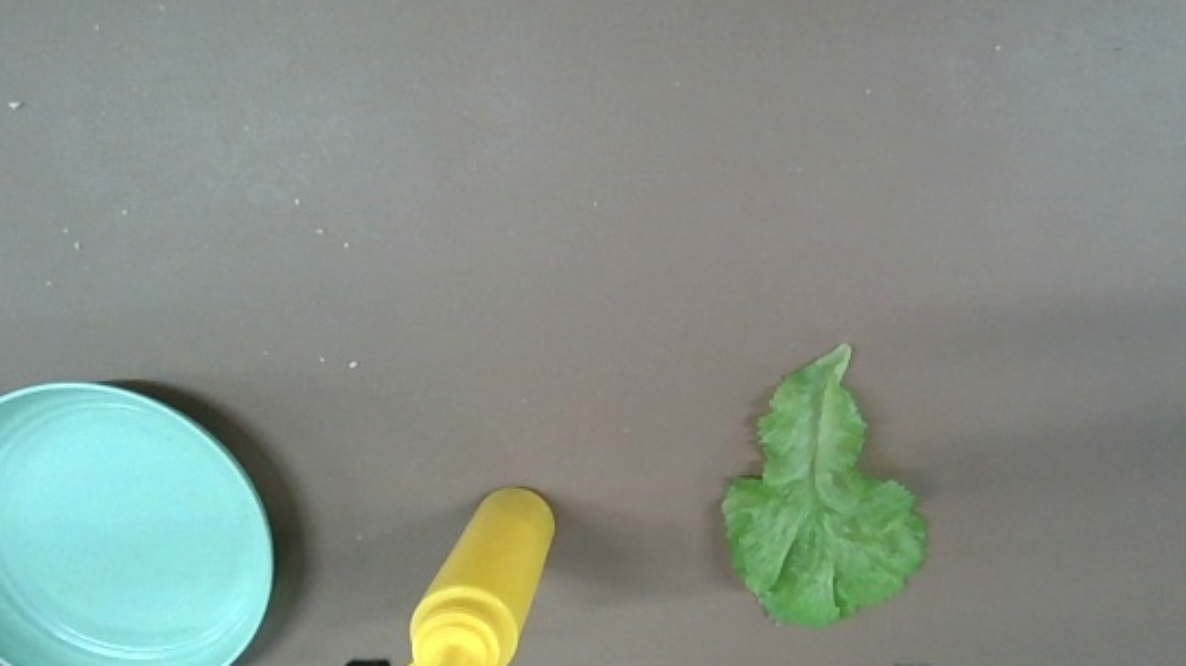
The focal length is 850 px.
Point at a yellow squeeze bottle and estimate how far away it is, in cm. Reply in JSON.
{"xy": [465, 625], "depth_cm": 36.0}
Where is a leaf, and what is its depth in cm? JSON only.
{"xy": [825, 537], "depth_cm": 49.9}
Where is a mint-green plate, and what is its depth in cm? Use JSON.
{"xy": [134, 524], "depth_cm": 50.3}
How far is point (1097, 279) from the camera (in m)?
0.477
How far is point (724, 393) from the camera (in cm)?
49.2
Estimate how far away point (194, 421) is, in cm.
47.3
